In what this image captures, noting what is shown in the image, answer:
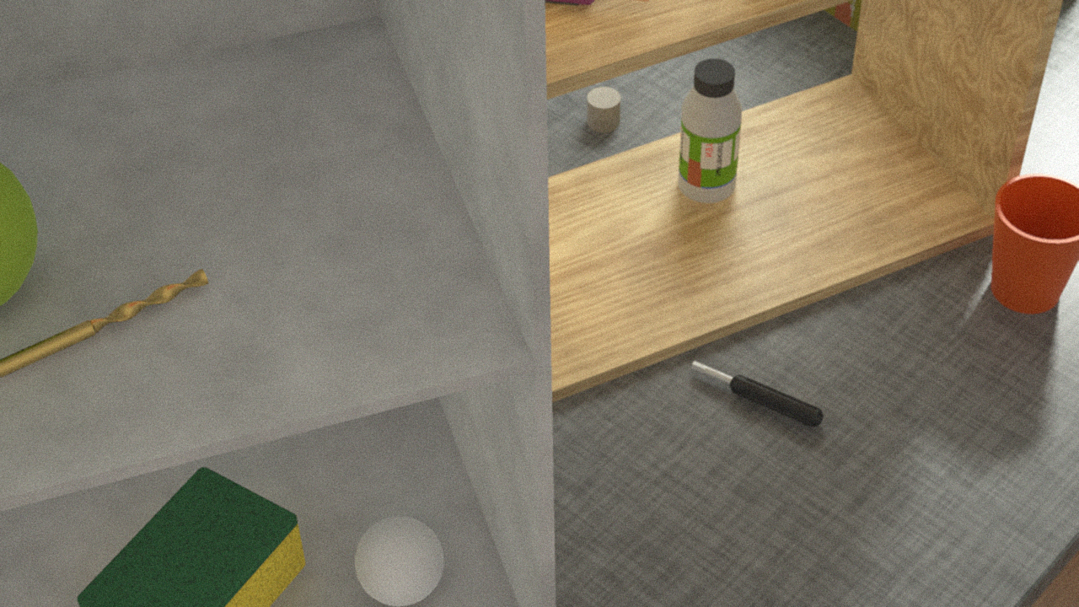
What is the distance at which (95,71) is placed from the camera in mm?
790

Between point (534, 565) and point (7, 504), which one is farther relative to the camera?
point (534, 565)

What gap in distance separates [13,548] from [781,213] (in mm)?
674

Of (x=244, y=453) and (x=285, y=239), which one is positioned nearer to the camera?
(x=285, y=239)

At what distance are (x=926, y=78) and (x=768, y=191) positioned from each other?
0.490 feet

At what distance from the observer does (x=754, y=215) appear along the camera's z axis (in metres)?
1.343

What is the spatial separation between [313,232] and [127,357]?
0.094 m

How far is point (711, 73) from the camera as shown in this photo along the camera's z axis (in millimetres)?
1287

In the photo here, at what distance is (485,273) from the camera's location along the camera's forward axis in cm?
70.1

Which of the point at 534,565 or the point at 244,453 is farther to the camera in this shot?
the point at 244,453

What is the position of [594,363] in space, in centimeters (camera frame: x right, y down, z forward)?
(3.9, 4.3, 124.1)

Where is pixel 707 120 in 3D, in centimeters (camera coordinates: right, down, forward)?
(12.4, -13.5, 129.7)

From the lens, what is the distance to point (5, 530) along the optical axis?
886 millimetres

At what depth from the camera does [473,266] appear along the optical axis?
0.704m

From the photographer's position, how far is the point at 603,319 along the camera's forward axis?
4.168ft

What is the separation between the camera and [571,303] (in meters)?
1.282

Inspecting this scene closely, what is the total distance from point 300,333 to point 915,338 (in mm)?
692
